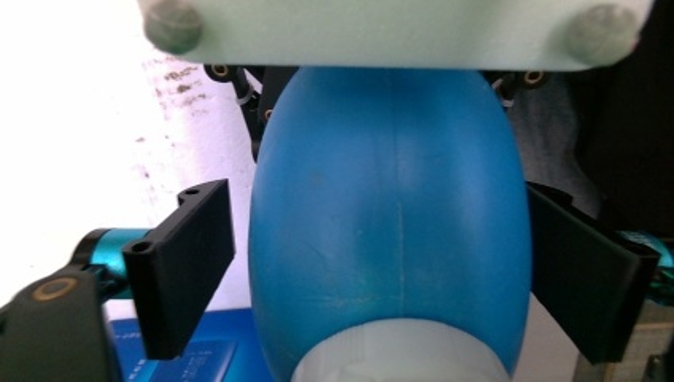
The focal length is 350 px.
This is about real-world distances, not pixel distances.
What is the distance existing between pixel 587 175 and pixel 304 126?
365mm

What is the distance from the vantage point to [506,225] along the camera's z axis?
0.215 ft

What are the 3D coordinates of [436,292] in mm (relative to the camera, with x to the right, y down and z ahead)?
(18, 18, 62)

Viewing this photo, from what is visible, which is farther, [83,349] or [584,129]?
[584,129]

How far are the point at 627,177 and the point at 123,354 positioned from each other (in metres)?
0.487

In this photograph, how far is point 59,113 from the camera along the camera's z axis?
28.6cm

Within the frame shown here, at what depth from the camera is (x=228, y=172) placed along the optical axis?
30.5 cm

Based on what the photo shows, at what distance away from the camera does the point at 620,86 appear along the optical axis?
0.296 metres

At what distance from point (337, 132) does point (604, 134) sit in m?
0.350

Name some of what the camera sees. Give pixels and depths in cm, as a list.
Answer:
- blue bottle [390, 231]: 6.2 cm

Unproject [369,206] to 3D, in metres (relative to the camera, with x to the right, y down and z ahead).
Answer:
(0.006, 0.003, 0.062)

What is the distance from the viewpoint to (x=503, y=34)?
4.5 centimetres

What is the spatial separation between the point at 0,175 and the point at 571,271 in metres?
0.419

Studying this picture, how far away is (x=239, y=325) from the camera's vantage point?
0.332 meters

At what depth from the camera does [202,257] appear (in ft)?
0.298

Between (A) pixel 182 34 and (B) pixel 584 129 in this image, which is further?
(B) pixel 584 129

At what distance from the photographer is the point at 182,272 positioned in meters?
0.081
